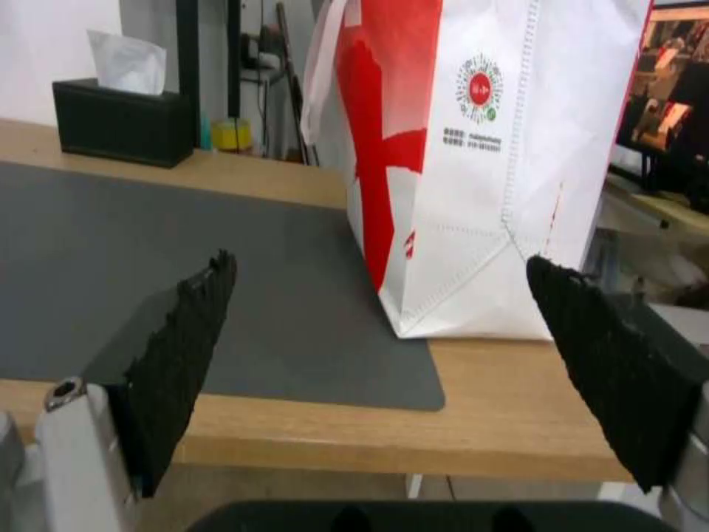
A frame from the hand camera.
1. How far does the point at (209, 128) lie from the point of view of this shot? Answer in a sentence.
Its depth is about 1.046 m.
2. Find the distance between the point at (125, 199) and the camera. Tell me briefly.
About 0.547 m from the camera.
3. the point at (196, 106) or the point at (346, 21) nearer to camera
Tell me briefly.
Should be the point at (346, 21).
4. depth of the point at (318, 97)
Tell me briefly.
0.363 m or so.
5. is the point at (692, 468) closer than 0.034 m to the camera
No.
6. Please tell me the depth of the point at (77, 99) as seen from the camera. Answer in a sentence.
The point at (77, 99) sits about 0.632 m away.
